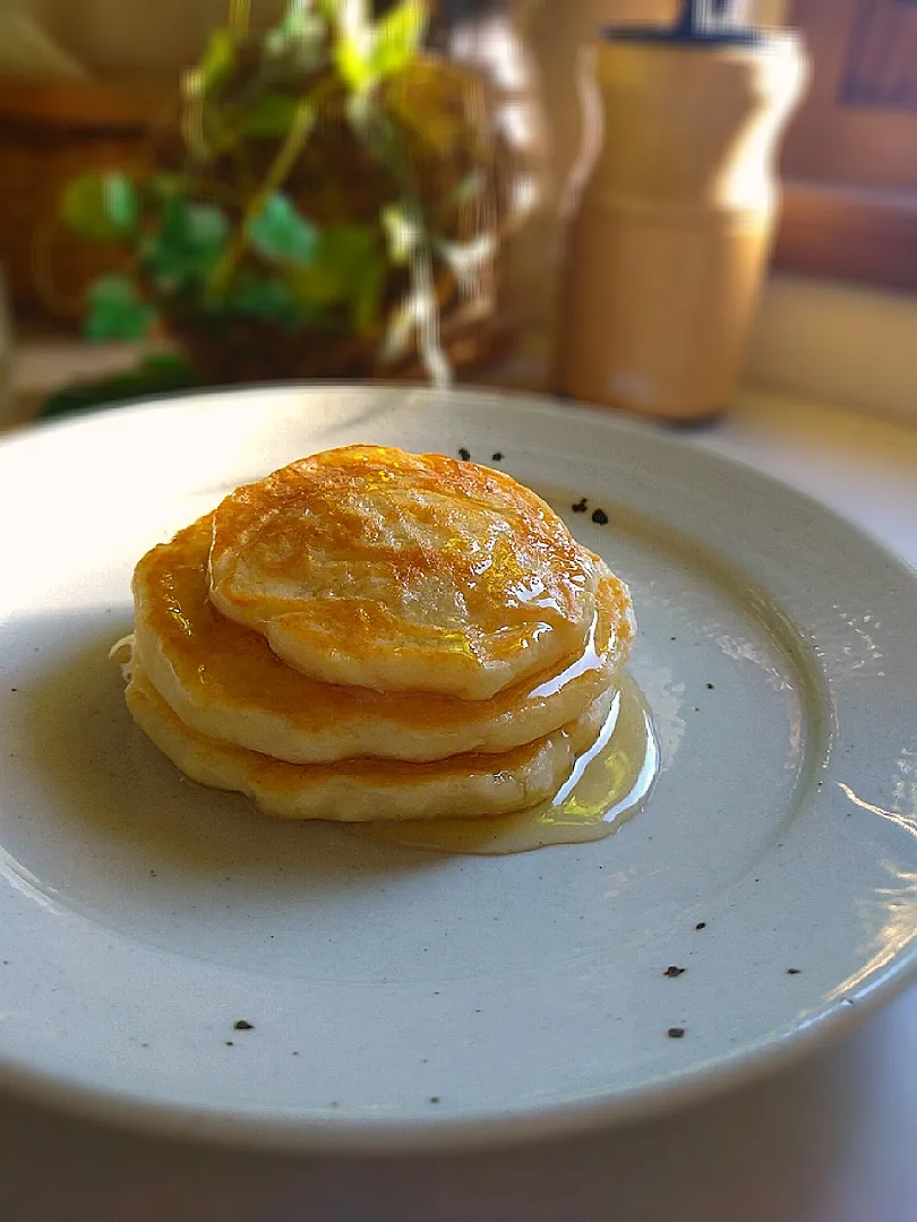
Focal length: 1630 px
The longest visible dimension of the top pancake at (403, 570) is nine centimetres.
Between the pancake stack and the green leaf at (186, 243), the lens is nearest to the pancake stack.
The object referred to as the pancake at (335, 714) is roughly ten centimetres long.
